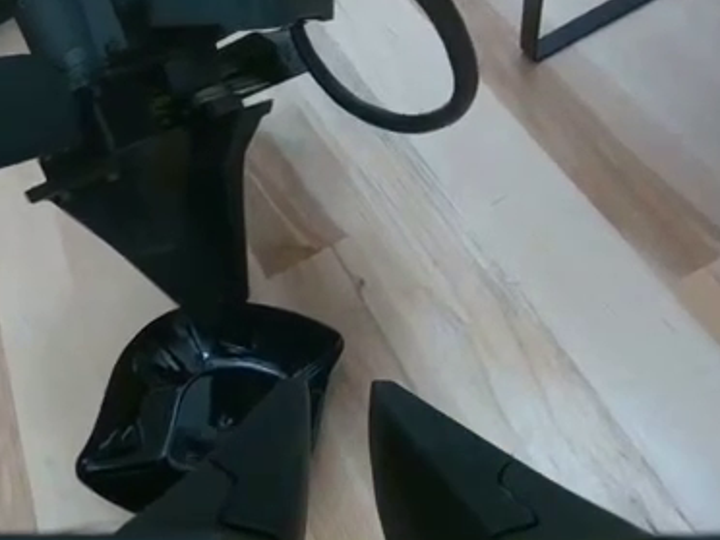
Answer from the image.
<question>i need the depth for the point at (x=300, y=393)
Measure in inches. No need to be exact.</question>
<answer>About 4 inches.</answer>
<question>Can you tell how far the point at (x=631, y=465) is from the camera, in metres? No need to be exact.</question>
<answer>About 0.22 metres.</answer>
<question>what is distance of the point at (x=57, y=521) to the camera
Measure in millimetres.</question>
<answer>About 241 millimetres.</answer>
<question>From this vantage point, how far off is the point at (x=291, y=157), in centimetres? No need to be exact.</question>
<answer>About 31 centimetres.</answer>
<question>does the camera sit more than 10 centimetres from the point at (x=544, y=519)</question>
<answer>No.</answer>
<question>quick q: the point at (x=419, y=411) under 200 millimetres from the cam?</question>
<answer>Yes.</answer>
